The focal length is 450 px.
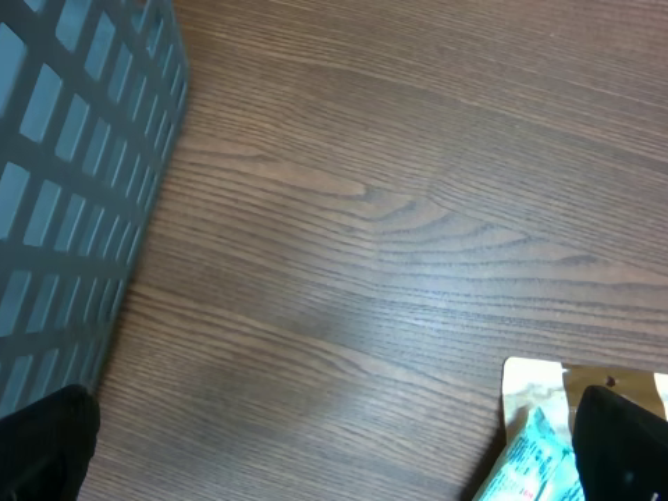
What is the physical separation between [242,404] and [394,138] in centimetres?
23.3

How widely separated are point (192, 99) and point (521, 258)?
0.939ft

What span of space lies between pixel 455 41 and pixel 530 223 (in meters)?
0.162

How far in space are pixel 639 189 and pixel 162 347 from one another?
39.2cm

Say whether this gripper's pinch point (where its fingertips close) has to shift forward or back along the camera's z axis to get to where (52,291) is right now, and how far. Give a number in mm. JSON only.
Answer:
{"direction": "forward", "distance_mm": 121}

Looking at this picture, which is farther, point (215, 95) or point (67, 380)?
point (215, 95)

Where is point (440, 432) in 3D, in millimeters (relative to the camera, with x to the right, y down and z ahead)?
(78, 134, 332)

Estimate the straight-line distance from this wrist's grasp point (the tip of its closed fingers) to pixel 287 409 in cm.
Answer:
25.0

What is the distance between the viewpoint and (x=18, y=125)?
16.1 centimetres

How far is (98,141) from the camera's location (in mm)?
222

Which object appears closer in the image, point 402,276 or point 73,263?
point 73,263

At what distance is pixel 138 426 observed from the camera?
0.323m

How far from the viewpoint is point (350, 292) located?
0.342 meters

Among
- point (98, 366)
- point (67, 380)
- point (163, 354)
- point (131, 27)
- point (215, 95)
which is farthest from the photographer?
point (215, 95)

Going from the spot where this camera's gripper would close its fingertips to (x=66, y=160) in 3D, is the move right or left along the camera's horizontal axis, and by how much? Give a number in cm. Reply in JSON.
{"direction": "left", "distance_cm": 11.7}

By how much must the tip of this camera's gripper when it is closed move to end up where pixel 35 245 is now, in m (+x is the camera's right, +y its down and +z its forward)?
(-0.127, -0.036, 0.097)

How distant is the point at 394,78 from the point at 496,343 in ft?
0.731

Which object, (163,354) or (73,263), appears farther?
(163,354)

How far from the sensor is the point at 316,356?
1.098 ft

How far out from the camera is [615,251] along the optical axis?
0.356 metres

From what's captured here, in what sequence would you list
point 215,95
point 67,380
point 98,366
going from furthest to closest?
point 215,95 > point 98,366 > point 67,380

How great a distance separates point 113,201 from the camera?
26.0 centimetres

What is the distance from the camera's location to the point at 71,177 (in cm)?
20.7

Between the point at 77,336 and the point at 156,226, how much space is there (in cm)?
10.7

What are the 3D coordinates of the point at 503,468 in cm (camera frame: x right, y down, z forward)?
(11.4, 14.7, 30.3)

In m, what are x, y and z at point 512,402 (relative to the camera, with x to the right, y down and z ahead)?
(0.132, 0.113, 0.334)

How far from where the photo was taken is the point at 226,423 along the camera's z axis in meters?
0.326
